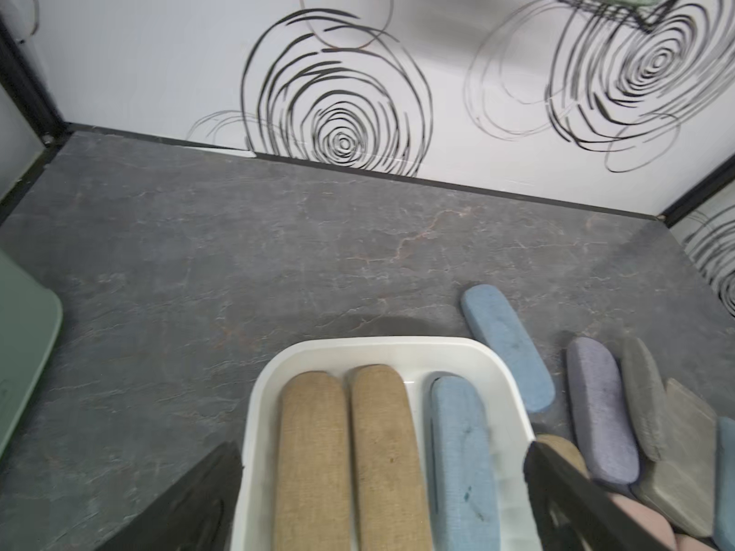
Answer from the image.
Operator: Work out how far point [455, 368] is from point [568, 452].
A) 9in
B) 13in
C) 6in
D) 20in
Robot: C) 6in
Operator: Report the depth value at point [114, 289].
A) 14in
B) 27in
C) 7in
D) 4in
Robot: A) 14in
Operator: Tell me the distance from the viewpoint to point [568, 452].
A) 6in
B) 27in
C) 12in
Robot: C) 12in
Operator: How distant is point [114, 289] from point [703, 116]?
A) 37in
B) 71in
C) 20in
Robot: A) 37in
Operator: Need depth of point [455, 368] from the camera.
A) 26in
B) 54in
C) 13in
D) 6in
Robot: C) 13in
